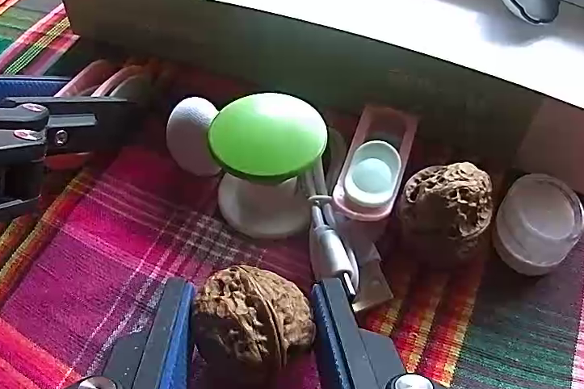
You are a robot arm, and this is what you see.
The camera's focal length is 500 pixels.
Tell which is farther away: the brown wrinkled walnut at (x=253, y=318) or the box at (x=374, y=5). The box.
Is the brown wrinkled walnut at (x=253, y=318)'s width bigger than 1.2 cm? Yes.
